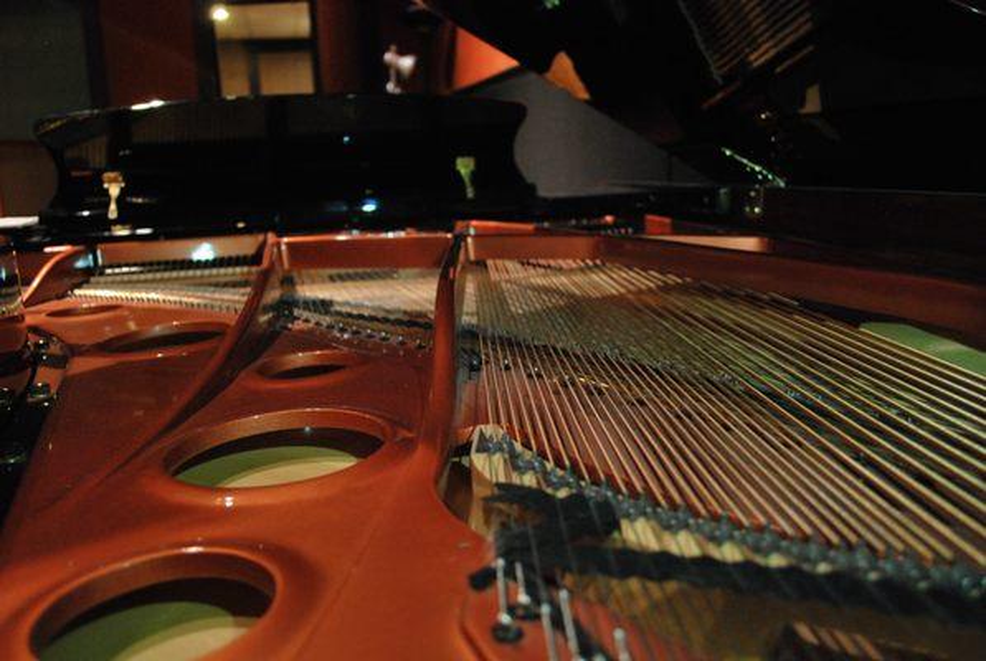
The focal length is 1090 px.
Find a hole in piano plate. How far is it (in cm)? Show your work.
Pixel: (278, 458)
Opposite edges: (174, 473), (380, 442)
Size in pixels = √((380 - 174)² + (473 - 442)²) = 208 px
Real size ≈ 12.0 cm
Depth = focal length × real size / size in pixels = 1090 × 12.0 / 208 = 62.9 cm
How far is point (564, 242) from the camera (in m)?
0.823
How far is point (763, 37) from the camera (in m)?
0.867
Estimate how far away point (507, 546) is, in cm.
41.9
